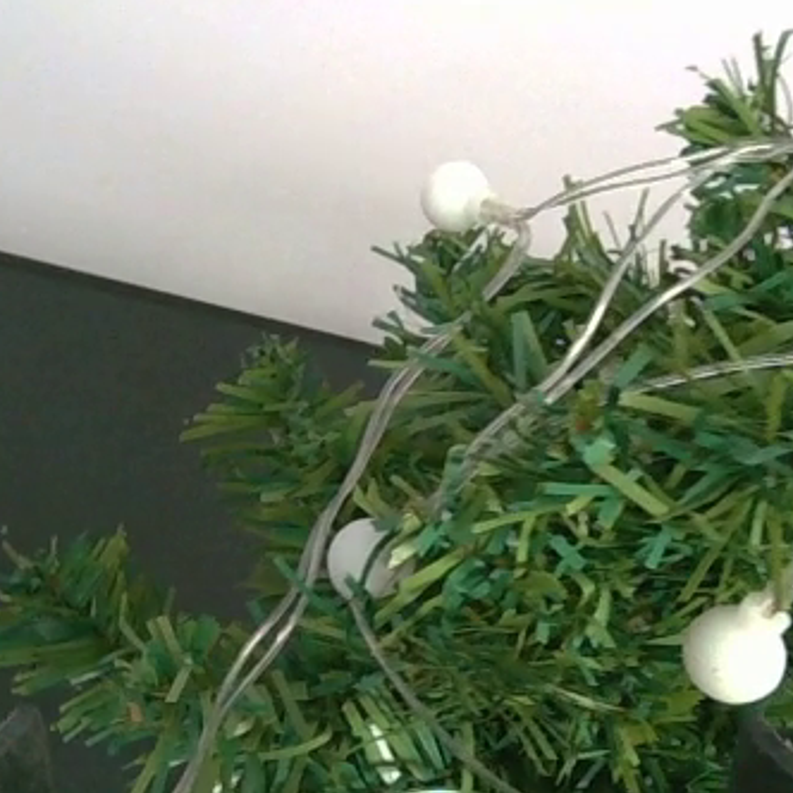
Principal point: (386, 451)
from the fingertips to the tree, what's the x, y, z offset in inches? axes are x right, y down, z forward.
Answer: (1.5, -1.1, 1.3)
